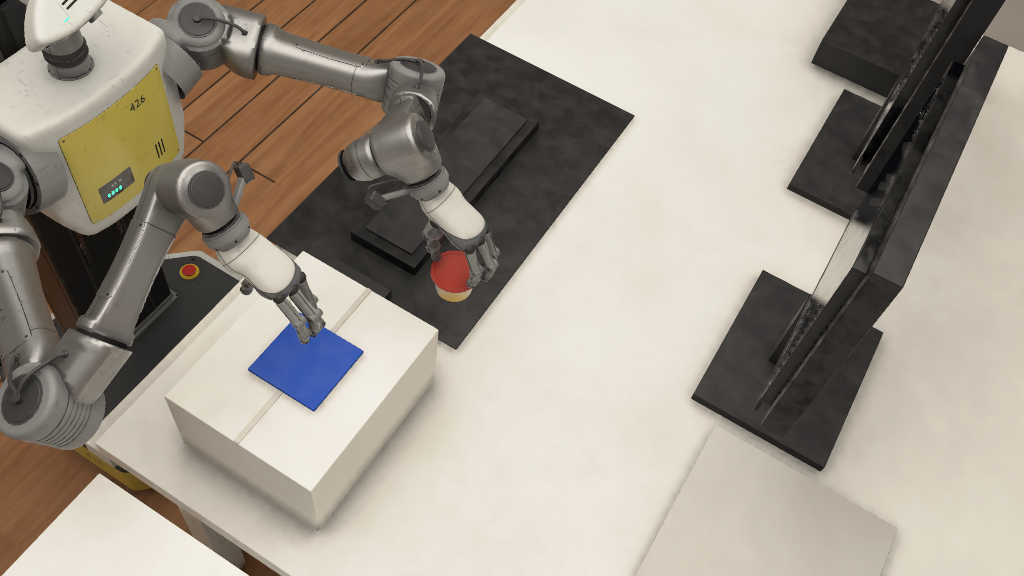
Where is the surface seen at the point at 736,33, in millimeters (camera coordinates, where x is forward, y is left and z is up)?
(2339, -553, 627)

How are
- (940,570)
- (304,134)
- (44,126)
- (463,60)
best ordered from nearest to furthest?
(44,126) → (940,570) → (463,60) → (304,134)

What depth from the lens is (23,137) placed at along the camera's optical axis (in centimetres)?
141.5

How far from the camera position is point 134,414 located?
5.295ft

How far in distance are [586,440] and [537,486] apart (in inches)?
4.97

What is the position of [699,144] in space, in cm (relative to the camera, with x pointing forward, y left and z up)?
(211.3, -41.7, 31.9)

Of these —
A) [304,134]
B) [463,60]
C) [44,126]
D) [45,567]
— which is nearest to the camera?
[45,567]

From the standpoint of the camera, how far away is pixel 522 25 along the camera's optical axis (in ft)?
7.454

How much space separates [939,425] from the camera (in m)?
1.771

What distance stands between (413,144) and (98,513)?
697mm

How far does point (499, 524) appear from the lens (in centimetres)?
157.4

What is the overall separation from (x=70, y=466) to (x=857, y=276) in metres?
1.942

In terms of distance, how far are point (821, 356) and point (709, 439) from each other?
416 mm

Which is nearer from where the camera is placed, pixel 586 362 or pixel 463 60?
pixel 586 362

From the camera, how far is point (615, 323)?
1.822m

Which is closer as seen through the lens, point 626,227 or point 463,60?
point 626,227

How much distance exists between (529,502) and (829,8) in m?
1.572

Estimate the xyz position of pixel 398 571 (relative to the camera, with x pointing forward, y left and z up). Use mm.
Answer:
(1513, 181, -452)

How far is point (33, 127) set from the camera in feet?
4.664

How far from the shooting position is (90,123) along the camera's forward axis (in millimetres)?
1484

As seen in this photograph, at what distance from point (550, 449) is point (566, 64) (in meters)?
0.977

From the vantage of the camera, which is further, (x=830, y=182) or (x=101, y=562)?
(x=830, y=182)

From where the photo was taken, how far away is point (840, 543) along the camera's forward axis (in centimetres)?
160.3
